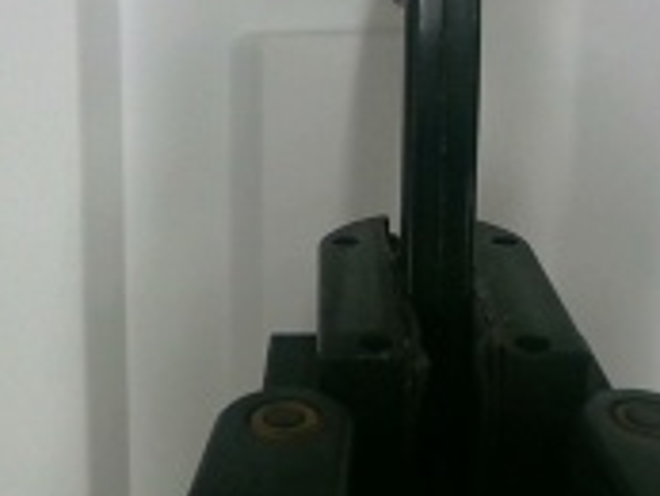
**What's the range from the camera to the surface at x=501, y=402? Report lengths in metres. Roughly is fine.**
0.08 metres from the camera.

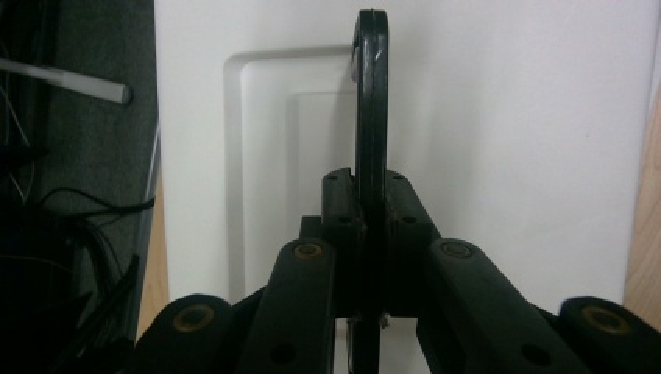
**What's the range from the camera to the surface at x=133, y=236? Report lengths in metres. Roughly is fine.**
1.25 metres from the camera.

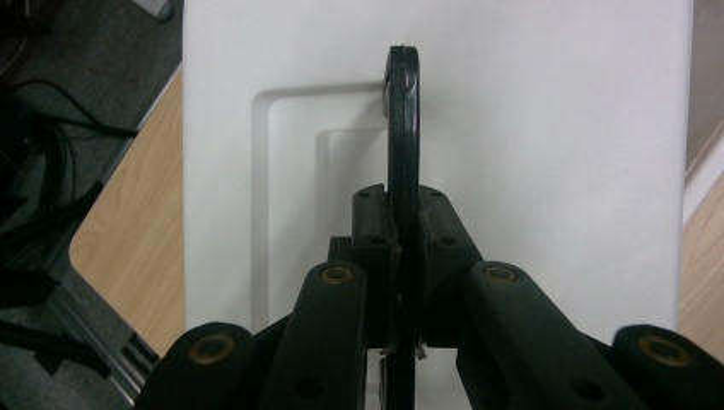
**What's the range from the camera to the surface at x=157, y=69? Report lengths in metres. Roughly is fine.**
1.17 metres from the camera.

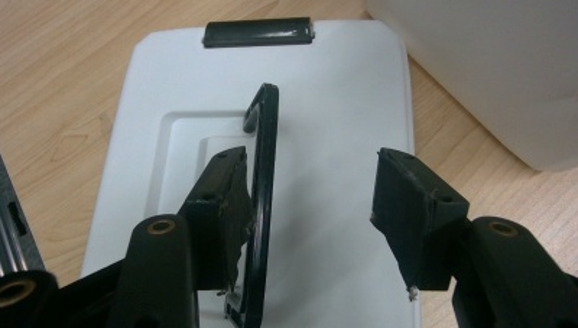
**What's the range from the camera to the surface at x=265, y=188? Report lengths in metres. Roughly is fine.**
0.11 metres from the camera.

